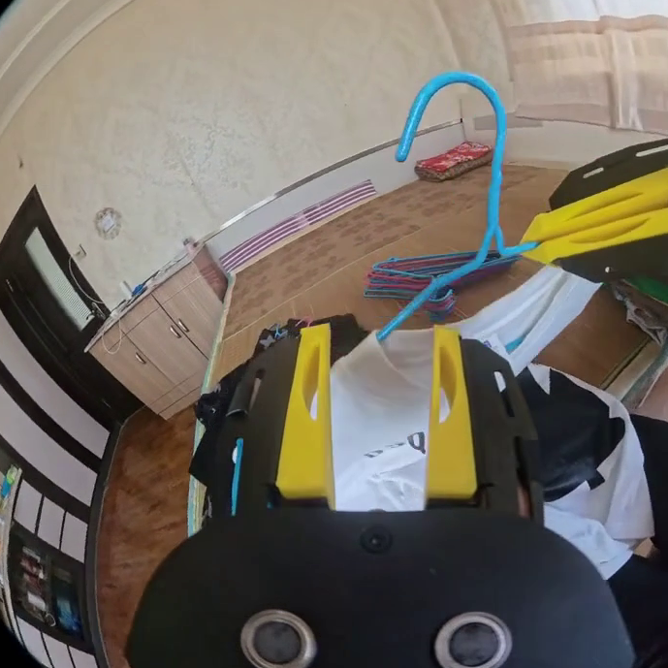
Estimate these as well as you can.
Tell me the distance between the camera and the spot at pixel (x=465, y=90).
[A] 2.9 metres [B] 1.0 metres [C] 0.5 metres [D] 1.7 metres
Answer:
D
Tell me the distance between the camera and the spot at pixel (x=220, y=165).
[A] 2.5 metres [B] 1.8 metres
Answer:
B
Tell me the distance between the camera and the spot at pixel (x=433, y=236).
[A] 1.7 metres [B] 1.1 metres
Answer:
B
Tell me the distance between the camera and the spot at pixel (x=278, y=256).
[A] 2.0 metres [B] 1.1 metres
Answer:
A
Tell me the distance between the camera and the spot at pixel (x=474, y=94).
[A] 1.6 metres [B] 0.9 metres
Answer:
A
